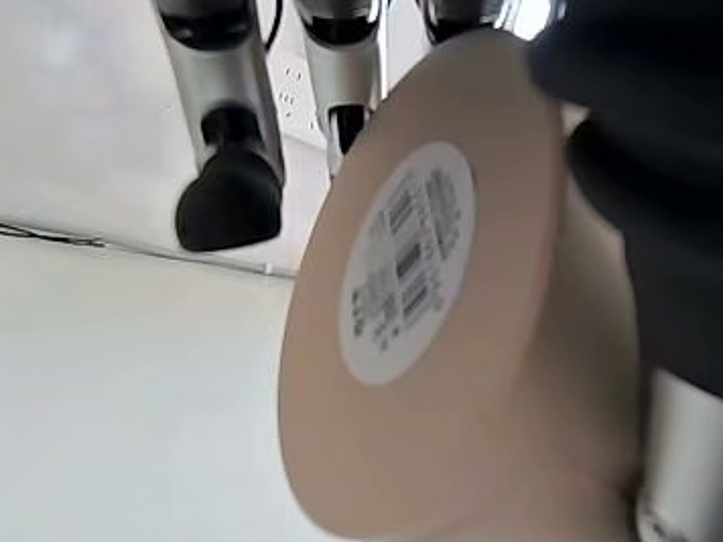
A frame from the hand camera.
**Can you estimate how far the spot at (293,467) is from the spot at (11,100), in mm?**
547

**How much distance separates the camera from the spot at (325,344), in mm?**
116

**how far between the spot at (325,344) and the spot at (250,122)
Answer in mm.**
50

